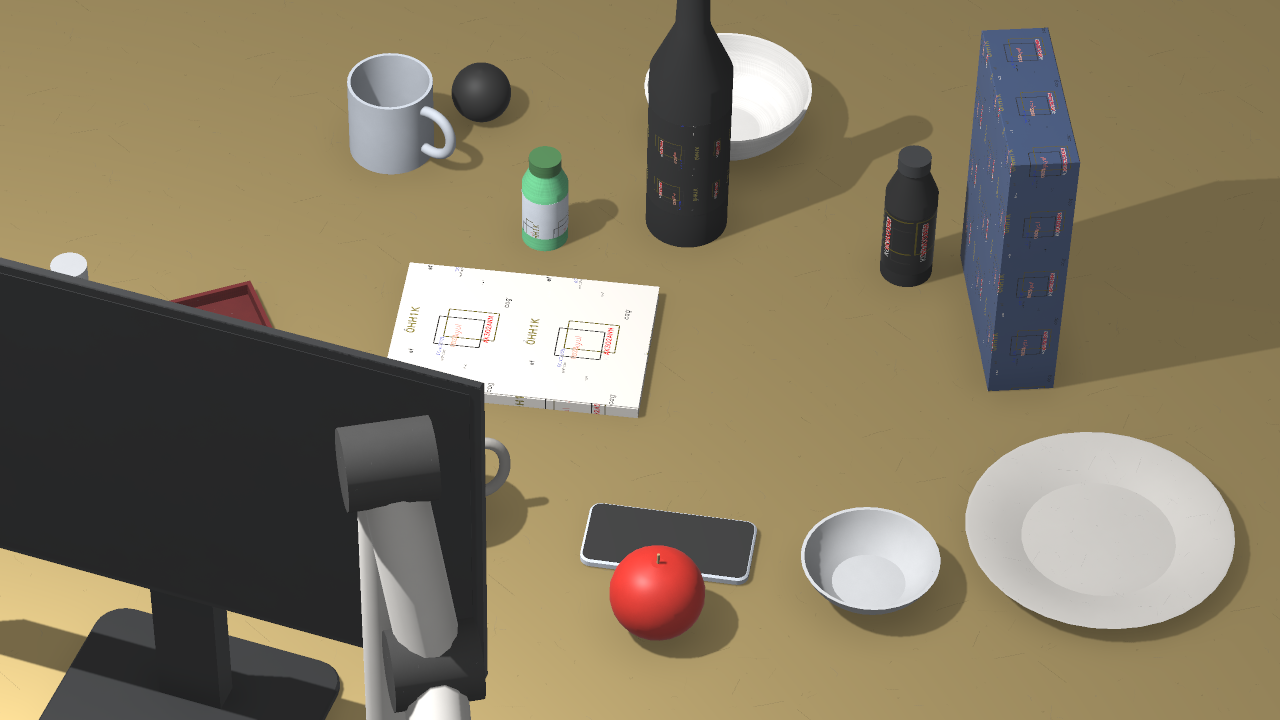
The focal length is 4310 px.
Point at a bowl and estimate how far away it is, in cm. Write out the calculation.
Location: (870, 560)
Opposite edges: (801, 561), (939, 561)
Span in pixels = 939 - 801 = 138 px
Physical span ~ 11.8 cm
Depth = focal length * physical span / span in pixels = 4310 * 11.8 / 138 = 368.5 cm
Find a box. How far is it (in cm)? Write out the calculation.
Location: (1019, 208)
Opposite edges: (1002, 390), (1037, 28)
Span in pixels = sqrt((1037 - 1002)**2 + (390 - 28)**2) = 364 px
Physical span ~ 32.7 cm
Depth = focal length * physical span / span in pixels = 4310 * 32.7 / 364 = 387.2 cm
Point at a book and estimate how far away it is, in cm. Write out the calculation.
Location: (530, 336)
Opposite edges: (394, 327), (648, 352)
Span in pixels = sqrt((648 - 394)**2 + (352 - 327)**2) = 255 px
Physical span ~ 23.1 cm
Depth = focal length * physical span / span in pixels = 4310 * 23.1 / 255 = 390.4 cm
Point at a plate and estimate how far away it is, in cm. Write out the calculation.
Location: (1100, 530)
Opposite edges: (967, 508), (1233, 552)
Span in pixels = sqrt((1233 - 967)**2 + (552 - 508)**2) = 270 px
Physical span ~ 23.2 cm
Depth = focal length * physical span / span in pixels = 4310 * 23.2 / 270 = 370.3 cm
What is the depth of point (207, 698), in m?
3.566
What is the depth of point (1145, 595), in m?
3.681
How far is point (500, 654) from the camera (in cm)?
363.1
